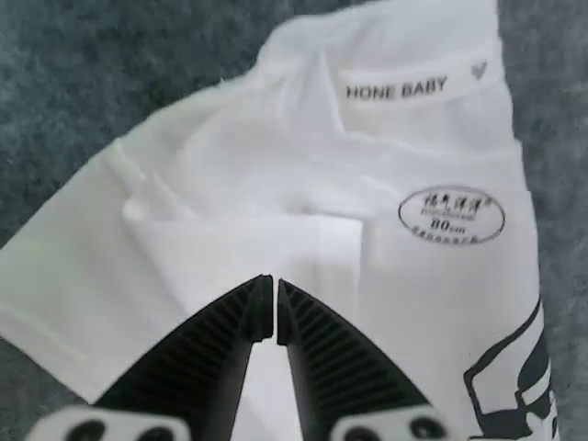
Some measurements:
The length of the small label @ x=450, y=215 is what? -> 3.7 centimeters
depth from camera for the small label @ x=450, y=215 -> 14.7 centimeters
